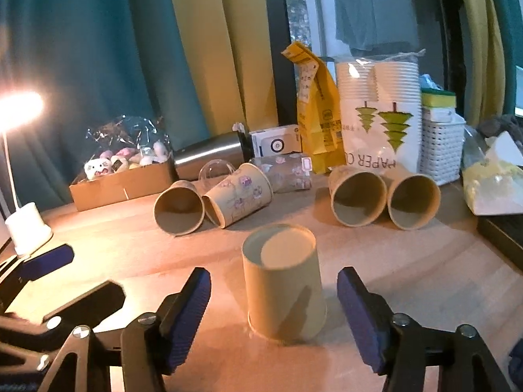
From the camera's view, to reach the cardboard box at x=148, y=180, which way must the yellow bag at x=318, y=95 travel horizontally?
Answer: left
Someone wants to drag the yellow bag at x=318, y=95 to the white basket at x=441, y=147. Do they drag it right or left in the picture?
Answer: right
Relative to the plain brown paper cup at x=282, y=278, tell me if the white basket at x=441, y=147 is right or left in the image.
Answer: right
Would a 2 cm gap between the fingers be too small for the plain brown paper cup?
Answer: yep
